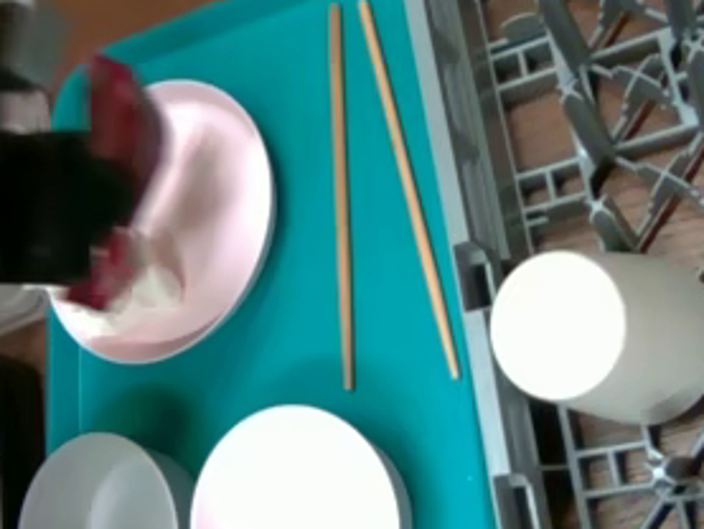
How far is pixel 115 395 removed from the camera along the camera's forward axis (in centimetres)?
53.9

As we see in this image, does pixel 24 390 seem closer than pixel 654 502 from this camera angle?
No

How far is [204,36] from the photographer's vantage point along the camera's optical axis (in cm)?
56.7

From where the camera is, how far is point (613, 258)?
0.32m

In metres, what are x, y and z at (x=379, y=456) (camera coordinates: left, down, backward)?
(-0.014, 0.093, -0.400)

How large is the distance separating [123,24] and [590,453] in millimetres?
453

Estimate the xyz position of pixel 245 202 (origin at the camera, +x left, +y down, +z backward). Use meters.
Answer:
(0.066, -0.038, -0.513)

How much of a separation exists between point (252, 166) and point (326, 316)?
4.20 inches

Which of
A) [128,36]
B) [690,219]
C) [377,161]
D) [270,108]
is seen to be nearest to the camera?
[690,219]

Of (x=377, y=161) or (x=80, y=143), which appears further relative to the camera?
(x=377, y=161)

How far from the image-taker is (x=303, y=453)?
43.9cm

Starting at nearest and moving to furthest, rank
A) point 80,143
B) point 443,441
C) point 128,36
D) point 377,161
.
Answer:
1. point 80,143
2. point 443,441
3. point 377,161
4. point 128,36

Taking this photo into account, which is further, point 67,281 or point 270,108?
point 270,108

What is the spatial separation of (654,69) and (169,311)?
1.031ft

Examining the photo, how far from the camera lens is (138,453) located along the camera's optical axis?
48.3 centimetres

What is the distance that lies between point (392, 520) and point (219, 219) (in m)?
0.22

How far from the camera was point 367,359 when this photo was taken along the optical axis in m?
0.46

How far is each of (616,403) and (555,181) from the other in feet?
0.46

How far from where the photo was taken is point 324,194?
49.7 centimetres

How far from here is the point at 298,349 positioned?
19.01 inches

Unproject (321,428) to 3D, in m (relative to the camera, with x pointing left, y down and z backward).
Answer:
(0.016, 0.085, -0.426)

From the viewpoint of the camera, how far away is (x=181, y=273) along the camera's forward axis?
526 millimetres

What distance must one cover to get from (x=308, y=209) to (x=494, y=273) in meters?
0.17
